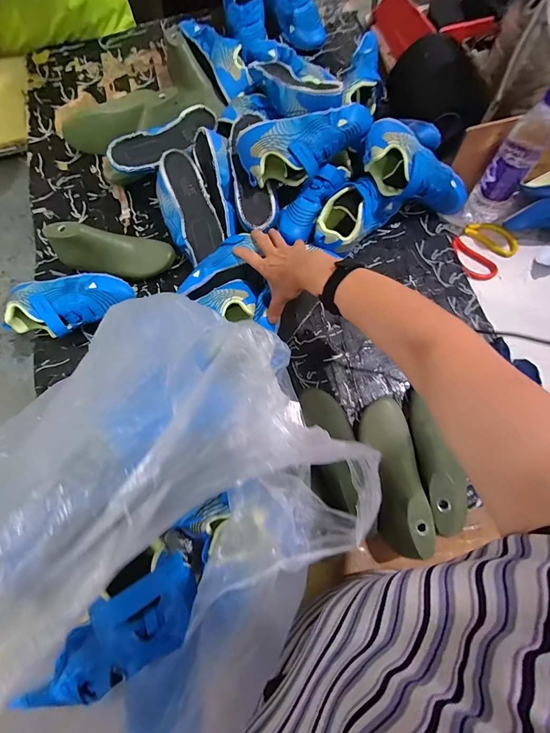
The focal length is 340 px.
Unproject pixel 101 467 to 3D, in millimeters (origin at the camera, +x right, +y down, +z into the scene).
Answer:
(-100, 58, 196)

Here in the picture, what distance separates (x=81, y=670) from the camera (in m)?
0.357

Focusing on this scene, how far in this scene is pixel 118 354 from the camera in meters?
0.266

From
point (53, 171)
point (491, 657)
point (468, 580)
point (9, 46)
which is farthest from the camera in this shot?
point (9, 46)

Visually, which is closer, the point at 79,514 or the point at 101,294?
the point at 79,514

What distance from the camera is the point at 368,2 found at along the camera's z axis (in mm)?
1190

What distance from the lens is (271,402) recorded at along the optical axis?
0.274 meters

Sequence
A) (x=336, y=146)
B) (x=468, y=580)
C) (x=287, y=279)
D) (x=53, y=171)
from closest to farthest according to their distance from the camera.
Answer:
1. (x=468, y=580)
2. (x=287, y=279)
3. (x=336, y=146)
4. (x=53, y=171)

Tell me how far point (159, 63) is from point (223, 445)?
94.9 centimetres

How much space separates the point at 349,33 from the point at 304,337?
741 millimetres

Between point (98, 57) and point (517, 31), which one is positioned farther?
point (98, 57)

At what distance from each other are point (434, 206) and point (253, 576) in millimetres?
653

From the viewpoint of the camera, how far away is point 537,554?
0.169m

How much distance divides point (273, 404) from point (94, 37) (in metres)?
1.089

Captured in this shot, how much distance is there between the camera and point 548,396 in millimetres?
235

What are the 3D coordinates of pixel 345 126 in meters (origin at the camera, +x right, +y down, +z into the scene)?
(0.110, -0.374, 0.532)

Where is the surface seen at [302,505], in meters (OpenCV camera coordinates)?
(0.033, 0.167, 0.411)

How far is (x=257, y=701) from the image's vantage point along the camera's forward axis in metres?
0.267

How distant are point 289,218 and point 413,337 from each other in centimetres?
36.4

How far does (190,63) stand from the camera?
68.7cm

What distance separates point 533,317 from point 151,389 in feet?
2.178

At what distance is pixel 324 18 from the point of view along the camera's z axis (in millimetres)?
786

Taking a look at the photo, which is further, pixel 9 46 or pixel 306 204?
pixel 9 46
